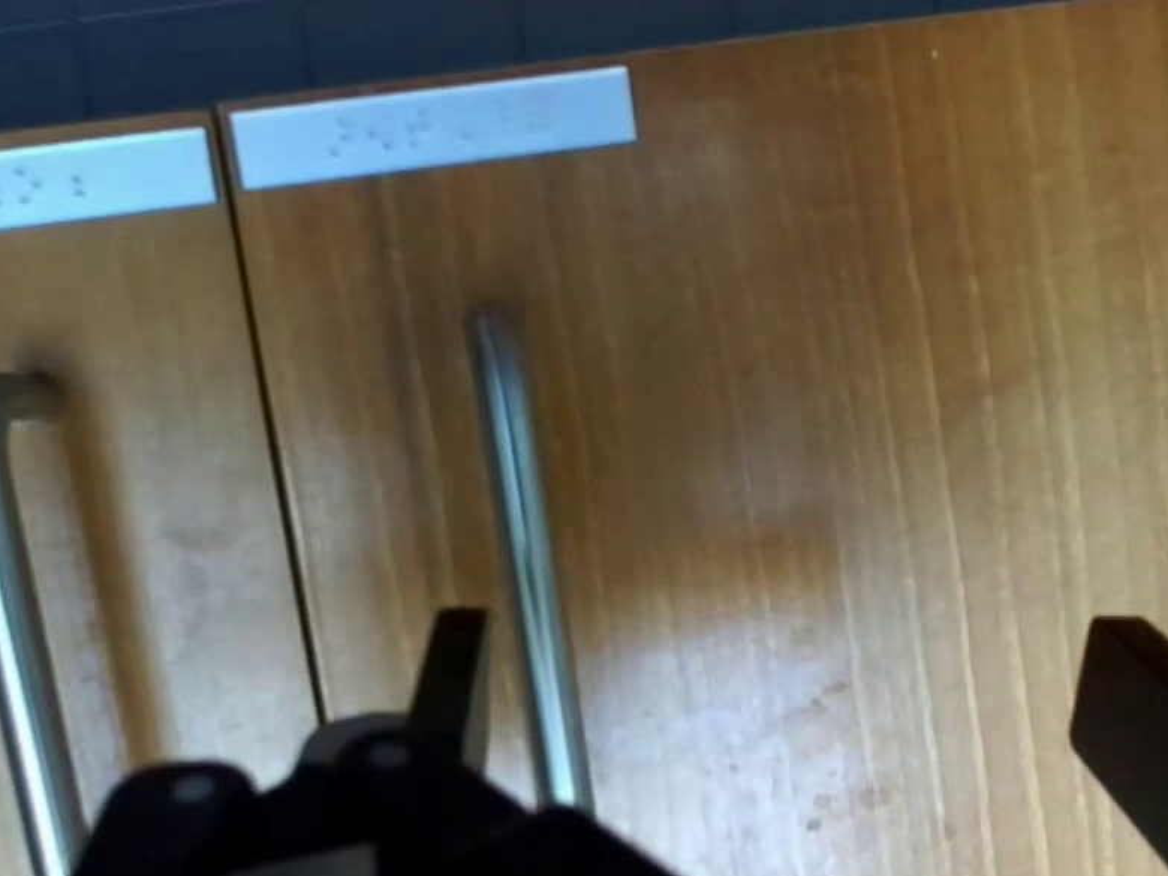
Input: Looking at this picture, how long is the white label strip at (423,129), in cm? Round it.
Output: It measures roughly 8 cm.
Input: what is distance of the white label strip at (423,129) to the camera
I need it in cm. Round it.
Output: It's 21 cm away.
